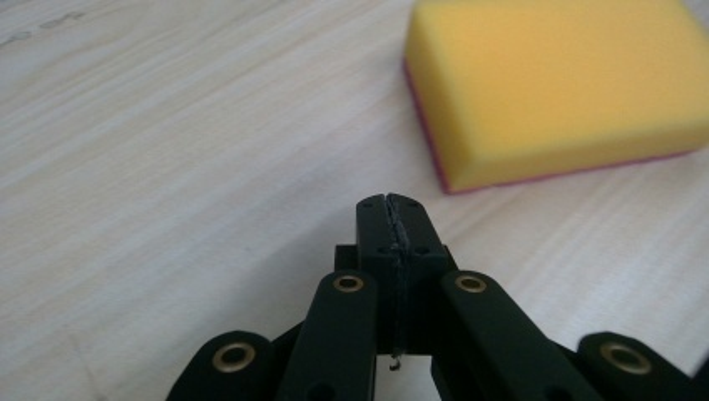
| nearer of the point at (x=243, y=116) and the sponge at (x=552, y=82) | the sponge at (x=552, y=82) |
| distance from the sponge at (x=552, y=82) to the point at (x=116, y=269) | 16.6 centimetres |
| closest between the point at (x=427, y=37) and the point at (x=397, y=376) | the point at (x=397, y=376) |
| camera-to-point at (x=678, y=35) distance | 13.9 centimetres |
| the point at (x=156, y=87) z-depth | 15.3 centimetres |
